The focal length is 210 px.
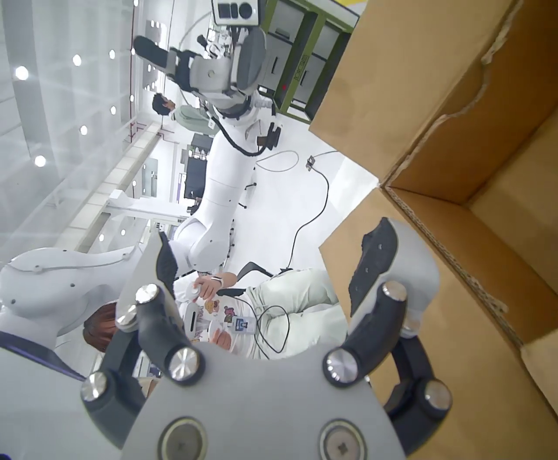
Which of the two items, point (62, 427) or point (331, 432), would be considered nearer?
point (331, 432)

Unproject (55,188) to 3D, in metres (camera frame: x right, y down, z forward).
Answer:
(-4.349, -0.678, 3.989)

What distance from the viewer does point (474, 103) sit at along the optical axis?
0.18m

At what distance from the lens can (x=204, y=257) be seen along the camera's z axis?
0.49 meters

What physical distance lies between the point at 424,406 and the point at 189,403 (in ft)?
0.22

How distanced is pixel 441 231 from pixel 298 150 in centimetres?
229.2

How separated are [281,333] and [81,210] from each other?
19.357 ft

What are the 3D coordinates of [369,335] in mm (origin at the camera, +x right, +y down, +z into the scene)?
(30, 34, 61)

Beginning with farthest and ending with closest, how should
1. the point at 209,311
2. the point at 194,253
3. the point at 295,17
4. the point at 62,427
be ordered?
the point at 295,17 → the point at 209,311 → the point at 194,253 → the point at 62,427

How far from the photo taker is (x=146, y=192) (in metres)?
5.77

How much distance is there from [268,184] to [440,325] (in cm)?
298.4

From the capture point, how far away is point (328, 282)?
0.87 metres

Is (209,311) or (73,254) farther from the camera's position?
(209,311)

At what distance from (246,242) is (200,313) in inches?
94.08

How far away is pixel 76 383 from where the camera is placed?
0.740 feet

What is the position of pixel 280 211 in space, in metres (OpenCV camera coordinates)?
(0.118, -0.125, 2.484)

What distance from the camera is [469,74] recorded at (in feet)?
0.53

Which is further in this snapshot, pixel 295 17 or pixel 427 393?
pixel 295 17

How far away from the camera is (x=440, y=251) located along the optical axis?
176mm

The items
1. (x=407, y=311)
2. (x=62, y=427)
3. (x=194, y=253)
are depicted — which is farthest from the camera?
(x=194, y=253)

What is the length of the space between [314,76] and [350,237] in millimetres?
1763

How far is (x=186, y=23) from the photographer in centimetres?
472.8

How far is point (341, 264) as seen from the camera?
0.27 meters
